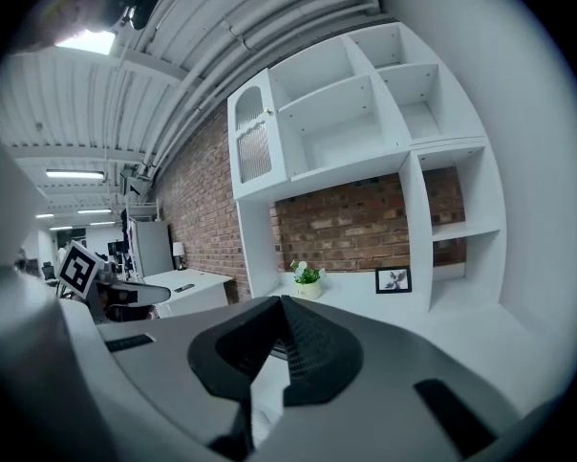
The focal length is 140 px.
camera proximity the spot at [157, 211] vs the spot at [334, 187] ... The spot at [334, 187]
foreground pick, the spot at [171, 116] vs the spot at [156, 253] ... The spot at [171, 116]
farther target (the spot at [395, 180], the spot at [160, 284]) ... The spot at [160, 284]
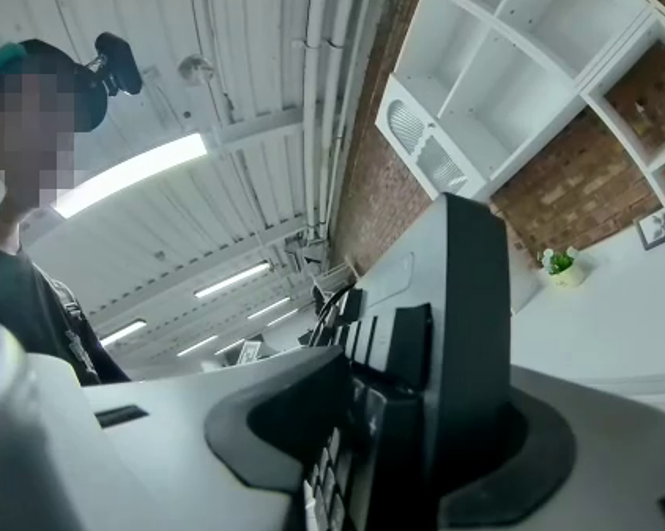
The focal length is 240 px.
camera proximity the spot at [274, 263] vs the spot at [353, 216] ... The spot at [353, 216]
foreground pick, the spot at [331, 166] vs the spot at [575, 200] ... The spot at [575, 200]
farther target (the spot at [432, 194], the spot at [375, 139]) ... The spot at [375, 139]
